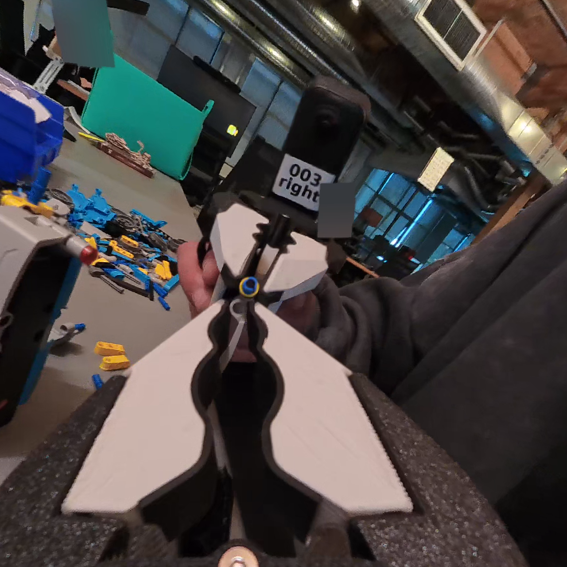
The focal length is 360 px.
Can you tell how far the surface at column 534, row 55 is from the camera?
~430 cm
Depth of the pin at column 250, row 286 from the viewer?
~14 cm
What's the additional depth of the green bag at column 145, row 115 compared with the surface at column 27, row 203?
~120 cm
